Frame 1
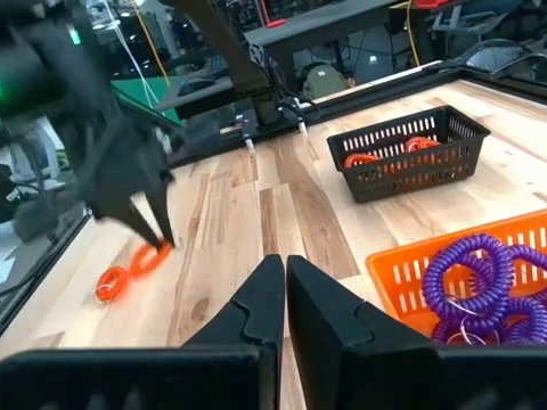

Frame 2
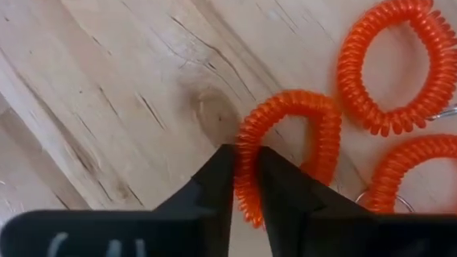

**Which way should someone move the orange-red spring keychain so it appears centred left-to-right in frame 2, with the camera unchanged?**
left

